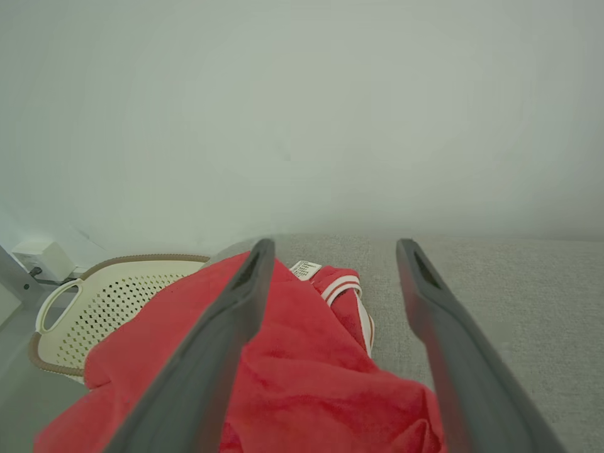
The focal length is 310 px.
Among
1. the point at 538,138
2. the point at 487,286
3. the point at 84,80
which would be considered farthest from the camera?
the point at 84,80

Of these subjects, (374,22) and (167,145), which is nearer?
(374,22)

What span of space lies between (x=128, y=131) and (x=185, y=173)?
0.088 metres

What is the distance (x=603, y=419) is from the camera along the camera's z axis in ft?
0.518

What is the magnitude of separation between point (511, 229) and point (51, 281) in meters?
0.797

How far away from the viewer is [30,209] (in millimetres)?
573

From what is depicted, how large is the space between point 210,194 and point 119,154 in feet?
0.451

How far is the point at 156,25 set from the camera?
33.2 cm

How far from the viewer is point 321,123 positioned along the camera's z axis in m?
0.353

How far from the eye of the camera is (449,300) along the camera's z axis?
0.075m

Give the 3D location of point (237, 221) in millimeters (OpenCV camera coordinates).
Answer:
(-95, -8, 477)

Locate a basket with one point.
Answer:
(117, 296)

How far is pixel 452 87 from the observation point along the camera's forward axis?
29.7 centimetres

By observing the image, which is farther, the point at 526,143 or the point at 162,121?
the point at 162,121

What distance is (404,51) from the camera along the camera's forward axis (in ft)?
0.949

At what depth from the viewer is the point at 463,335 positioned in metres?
0.066

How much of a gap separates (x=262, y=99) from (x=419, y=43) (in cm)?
17.6

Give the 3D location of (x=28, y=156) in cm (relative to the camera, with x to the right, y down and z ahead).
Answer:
(-42.2, -10.9, 49.5)
